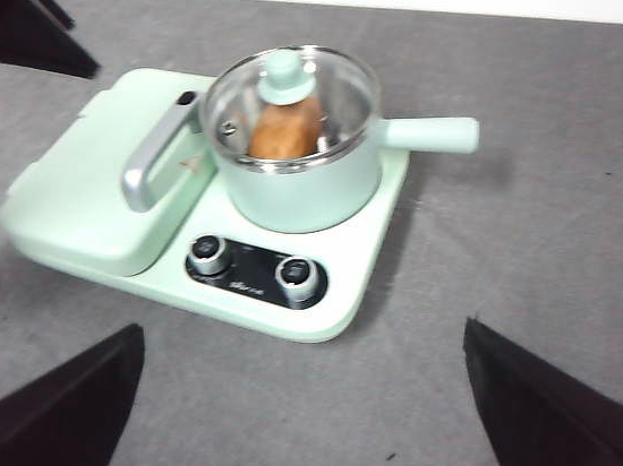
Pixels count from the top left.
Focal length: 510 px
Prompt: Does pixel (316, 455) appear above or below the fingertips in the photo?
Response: Below

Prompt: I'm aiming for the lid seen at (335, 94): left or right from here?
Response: Right

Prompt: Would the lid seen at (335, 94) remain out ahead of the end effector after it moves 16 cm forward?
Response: Yes

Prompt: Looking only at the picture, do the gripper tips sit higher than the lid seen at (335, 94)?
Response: No

